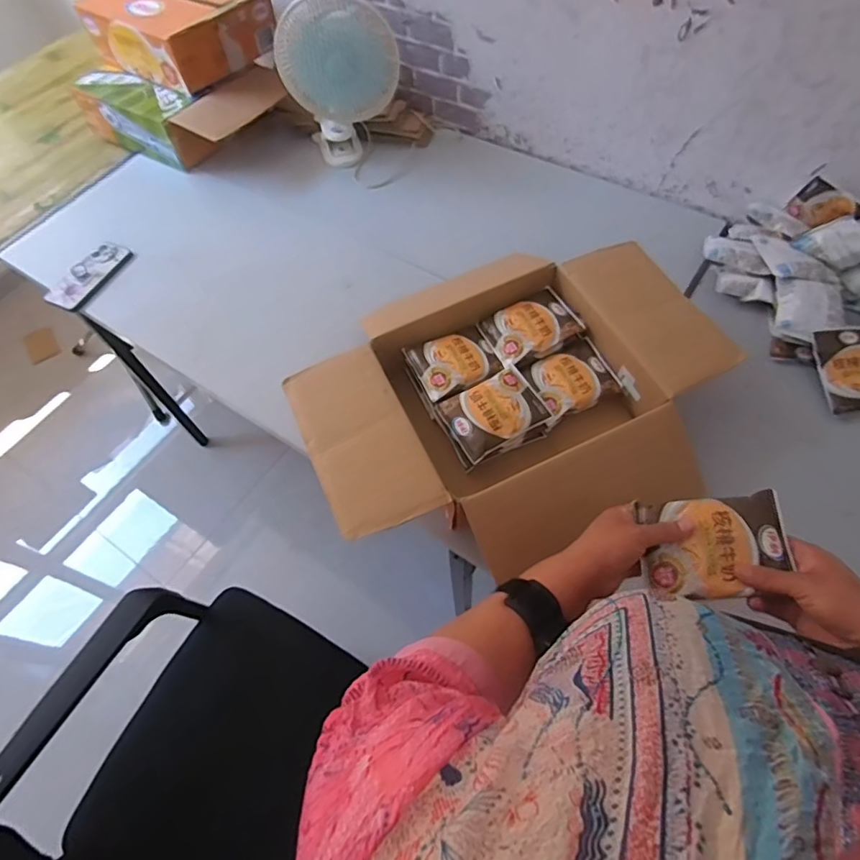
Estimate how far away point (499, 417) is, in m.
0.744
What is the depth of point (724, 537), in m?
0.495
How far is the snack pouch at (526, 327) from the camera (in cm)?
81.4
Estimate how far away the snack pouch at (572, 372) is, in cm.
79.4
